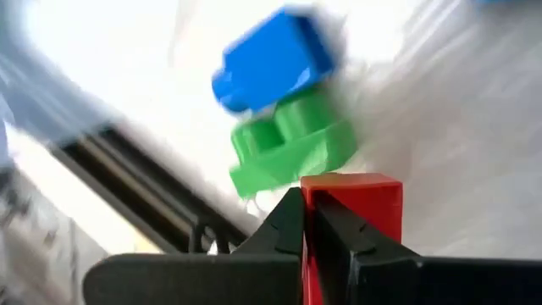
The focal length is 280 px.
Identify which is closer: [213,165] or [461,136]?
[461,136]

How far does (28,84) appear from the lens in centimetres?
25.0

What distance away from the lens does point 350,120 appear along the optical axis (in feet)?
0.472

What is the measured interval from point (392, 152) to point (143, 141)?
0.188 m

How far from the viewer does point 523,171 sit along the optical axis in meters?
0.119

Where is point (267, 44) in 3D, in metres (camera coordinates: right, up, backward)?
(-0.003, 0.047, -0.116)

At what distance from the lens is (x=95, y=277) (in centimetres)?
3.5

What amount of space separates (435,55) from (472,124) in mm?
35

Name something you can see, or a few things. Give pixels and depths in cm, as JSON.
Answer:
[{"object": "blue block", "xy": [271, 58], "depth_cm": 11.7}, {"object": "red block", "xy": [308, 196], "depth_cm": 9.3}, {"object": "green block", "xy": [288, 152], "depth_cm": 13.1}]

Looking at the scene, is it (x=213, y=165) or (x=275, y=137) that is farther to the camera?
(x=213, y=165)

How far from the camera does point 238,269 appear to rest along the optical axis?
0.113ft

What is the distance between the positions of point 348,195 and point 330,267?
0.091ft

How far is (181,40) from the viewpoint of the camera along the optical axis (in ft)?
0.565

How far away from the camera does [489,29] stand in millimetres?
107

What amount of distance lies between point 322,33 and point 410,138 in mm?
68

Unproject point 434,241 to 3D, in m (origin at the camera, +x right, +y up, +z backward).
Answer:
(0.088, -0.047, -0.148)

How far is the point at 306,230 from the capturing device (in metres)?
0.093

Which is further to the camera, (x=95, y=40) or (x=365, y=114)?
(x=95, y=40)
